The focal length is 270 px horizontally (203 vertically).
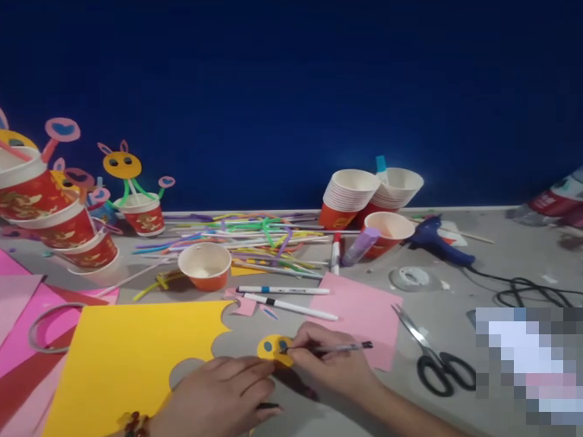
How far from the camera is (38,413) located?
0.23m

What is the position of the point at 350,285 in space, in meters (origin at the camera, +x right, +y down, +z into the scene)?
(0.091, 0.141, 0.439)

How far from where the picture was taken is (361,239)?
0.42m

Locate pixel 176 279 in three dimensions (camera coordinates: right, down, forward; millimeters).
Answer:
(-182, 128, 393)

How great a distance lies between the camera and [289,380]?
1.035 feet

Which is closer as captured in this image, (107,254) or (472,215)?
(107,254)

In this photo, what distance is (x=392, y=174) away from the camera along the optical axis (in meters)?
0.51

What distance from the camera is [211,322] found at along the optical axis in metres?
0.35

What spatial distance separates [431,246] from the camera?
528 millimetres

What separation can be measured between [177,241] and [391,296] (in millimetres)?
367

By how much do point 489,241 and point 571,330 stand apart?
0.805 feet

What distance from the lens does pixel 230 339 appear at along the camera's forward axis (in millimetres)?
340

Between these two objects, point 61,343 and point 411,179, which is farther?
point 411,179

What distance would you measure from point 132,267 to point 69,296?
104mm

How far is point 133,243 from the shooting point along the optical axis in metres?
0.44

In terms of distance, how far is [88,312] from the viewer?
0.32 m

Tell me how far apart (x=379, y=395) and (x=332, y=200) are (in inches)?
13.29

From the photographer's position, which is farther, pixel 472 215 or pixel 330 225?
pixel 472 215

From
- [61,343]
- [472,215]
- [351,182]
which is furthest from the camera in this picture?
[472,215]

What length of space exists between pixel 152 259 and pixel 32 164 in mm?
267

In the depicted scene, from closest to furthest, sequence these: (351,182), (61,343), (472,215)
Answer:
(61,343)
(351,182)
(472,215)

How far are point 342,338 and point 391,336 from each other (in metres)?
0.12

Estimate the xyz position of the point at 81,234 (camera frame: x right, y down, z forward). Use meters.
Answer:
(-0.240, 0.023, 0.270)
